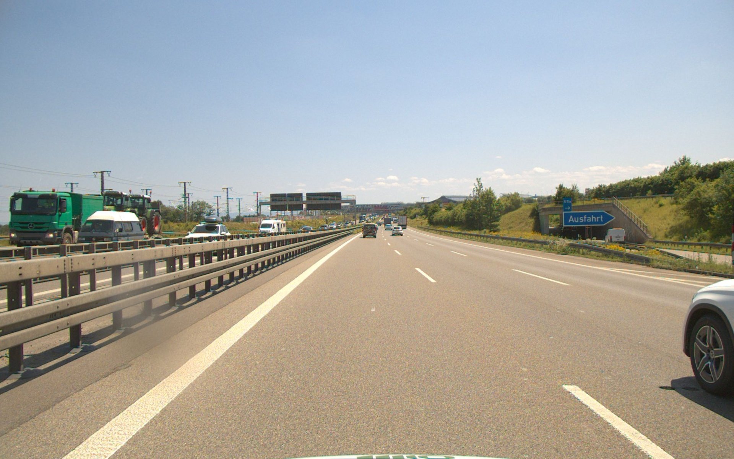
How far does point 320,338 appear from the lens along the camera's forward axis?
8.43 metres

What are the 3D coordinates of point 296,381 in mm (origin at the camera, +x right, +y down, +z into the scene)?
(-750, 1463, 6083)

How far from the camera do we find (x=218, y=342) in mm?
8071

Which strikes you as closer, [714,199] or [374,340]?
[374,340]

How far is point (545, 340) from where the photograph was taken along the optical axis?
8.43 meters

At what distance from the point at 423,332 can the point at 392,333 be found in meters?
0.46

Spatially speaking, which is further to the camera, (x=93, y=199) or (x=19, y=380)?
(x=93, y=199)

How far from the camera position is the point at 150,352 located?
7.40 m

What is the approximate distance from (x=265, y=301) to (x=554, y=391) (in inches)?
298

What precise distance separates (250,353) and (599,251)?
30809mm

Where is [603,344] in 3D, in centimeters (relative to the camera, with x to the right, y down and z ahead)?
(306, 150, 819)

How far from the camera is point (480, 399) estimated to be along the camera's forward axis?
18.1 feet

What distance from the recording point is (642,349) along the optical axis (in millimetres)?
7924

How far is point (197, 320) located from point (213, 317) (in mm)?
394

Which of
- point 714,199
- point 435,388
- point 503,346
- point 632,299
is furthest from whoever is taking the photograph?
point 714,199

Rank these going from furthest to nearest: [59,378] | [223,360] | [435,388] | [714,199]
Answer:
[714,199] > [223,360] > [59,378] > [435,388]

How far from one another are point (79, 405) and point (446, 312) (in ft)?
23.1

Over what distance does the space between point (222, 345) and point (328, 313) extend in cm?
323

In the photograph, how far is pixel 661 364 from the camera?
22.9ft

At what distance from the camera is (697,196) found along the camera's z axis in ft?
226

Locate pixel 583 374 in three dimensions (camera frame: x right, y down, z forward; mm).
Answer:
(2223, 1490, 6508)

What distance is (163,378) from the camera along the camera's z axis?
6114 mm

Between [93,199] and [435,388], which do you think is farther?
[93,199]
